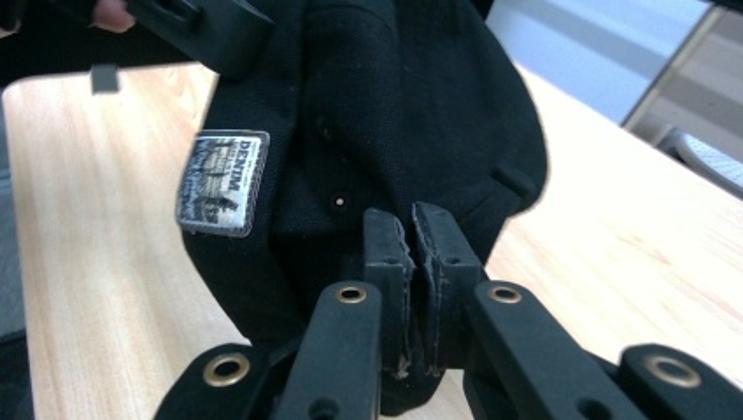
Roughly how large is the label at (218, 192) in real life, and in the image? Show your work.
Physical span ≈ 2.9 cm
Edge pixels: (210, 231), (231, 132)
Span in pixels = √((231 − 210)² + (231 − 132)²) = 101 px
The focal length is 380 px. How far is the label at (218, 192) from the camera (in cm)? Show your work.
Distance from the camera = focal length × physical span ÷ span in pixels = 380 × 2.9 ÷ 101 = 10.9 cm
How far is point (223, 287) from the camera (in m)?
0.12
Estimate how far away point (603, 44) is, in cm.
118.9
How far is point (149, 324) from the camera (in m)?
0.20
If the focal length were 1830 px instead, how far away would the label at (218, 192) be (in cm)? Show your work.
Distance from the camera = focal length × physical span ÷ span in pixels = 1830 × 2.9 ÷ 101 = 52.5 cm
